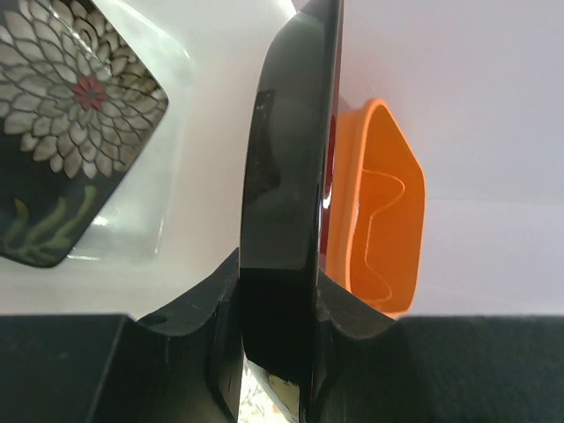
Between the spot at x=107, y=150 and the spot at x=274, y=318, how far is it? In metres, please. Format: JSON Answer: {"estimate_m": 0.254}
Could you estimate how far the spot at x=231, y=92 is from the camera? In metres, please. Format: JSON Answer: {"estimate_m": 0.358}
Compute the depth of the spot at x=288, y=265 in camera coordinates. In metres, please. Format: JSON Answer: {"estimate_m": 0.099}
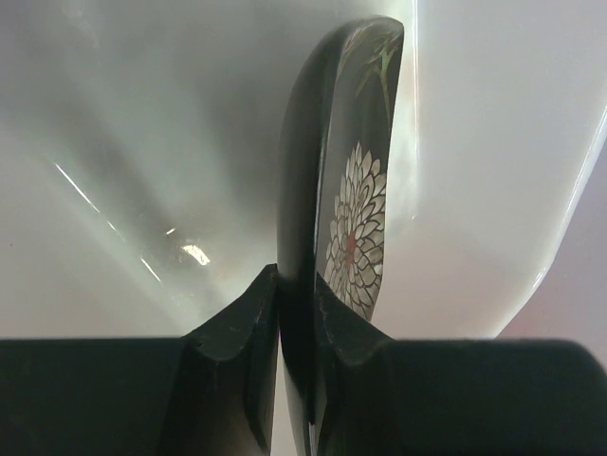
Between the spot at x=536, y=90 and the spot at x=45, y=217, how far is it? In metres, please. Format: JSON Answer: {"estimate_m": 0.279}
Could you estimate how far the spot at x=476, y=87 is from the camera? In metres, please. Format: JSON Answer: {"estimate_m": 0.249}
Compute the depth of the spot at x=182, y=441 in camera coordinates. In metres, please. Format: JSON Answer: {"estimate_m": 0.038}
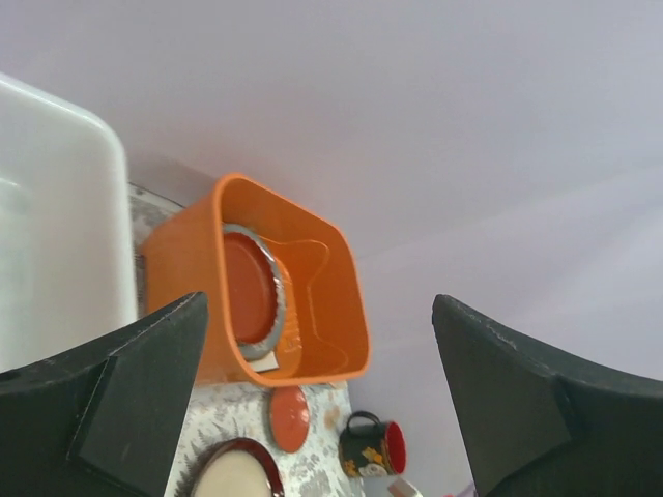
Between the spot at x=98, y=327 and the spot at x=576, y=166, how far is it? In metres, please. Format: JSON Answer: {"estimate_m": 0.858}
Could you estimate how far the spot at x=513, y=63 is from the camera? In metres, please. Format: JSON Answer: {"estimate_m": 0.507}
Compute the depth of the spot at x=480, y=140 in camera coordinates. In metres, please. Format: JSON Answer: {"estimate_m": 0.656}
